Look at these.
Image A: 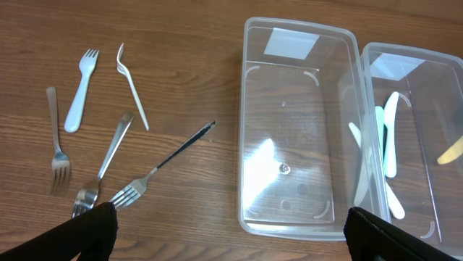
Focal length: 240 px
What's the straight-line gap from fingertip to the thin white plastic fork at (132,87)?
37.1 cm
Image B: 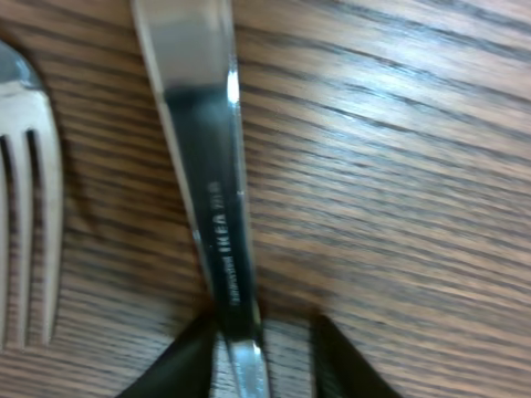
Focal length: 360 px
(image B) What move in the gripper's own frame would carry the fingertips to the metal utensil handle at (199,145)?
left: 1.4 cm, up: 4.8 cm, forward: 0.8 cm
